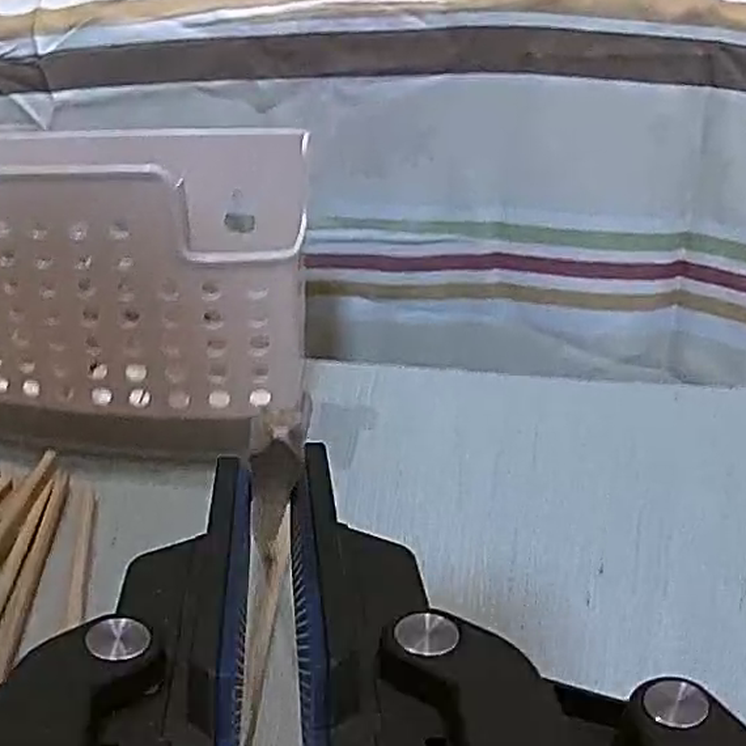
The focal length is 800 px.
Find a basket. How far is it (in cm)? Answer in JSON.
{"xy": [115, 284], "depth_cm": 35.1}
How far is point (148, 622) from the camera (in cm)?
8.0
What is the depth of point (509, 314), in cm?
52.5
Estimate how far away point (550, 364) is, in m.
0.527
